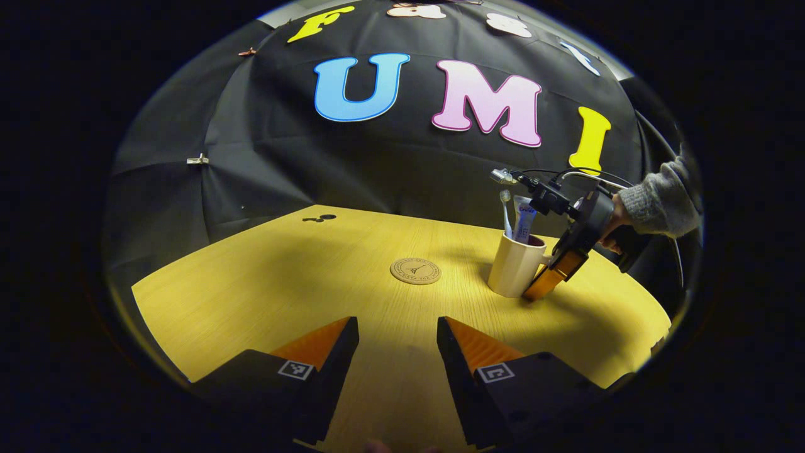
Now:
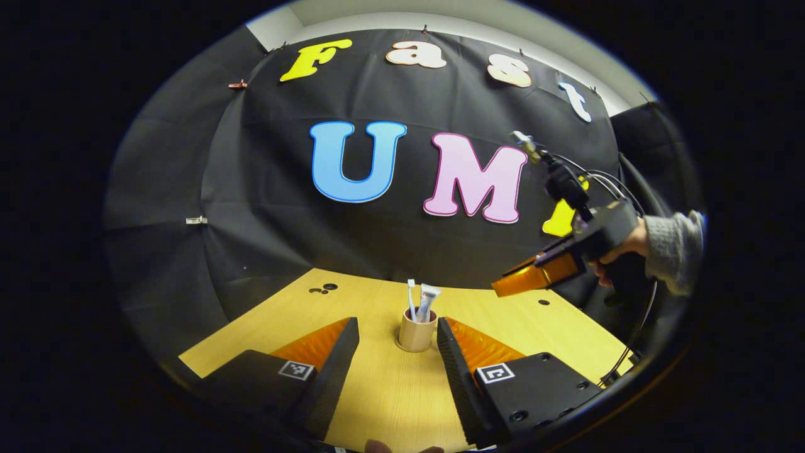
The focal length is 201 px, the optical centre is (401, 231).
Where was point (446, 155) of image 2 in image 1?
[453, 76]
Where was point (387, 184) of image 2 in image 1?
[392, 100]
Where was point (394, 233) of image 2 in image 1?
[401, 155]
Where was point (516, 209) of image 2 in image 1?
[537, 133]
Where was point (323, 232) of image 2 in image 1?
[325, 161]
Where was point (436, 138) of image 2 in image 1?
[441, 63]
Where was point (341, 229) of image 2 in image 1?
[344, 155]
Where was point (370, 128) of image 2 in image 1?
[373, 59]
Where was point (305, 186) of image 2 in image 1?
[307, 116]
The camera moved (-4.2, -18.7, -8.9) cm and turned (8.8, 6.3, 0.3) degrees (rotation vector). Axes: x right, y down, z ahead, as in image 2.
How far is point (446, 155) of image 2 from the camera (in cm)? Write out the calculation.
Match in image 1: (453, 76)
Lens distortion: too large to triangulate
Depth ≈ 61.4 cm
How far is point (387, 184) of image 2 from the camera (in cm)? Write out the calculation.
Match in image 1: (392, 100)
Lens distortion: too large to triangulate
Depth ≈ 64.9 cm
